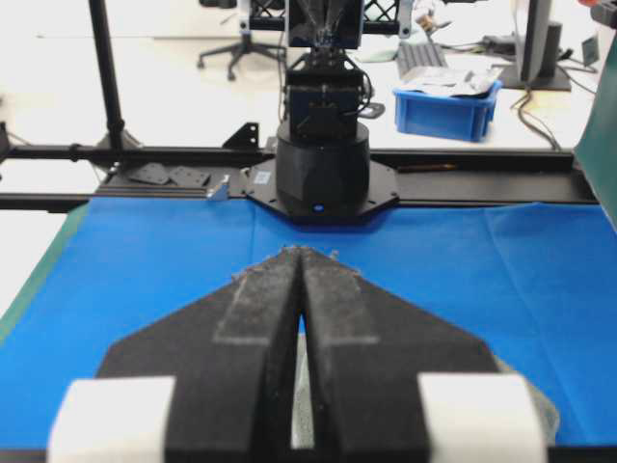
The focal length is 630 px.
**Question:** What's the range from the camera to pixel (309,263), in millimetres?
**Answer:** Roughly 142mm.

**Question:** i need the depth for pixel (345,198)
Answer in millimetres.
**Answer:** 746mm.

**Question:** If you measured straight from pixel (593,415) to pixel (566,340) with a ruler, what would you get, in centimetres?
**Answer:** That's roughly 9.1cm.

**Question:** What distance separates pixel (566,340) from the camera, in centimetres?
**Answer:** The depth is 58.5cm.

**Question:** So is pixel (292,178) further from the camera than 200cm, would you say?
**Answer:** nope

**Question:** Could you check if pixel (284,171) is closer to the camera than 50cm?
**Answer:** nope

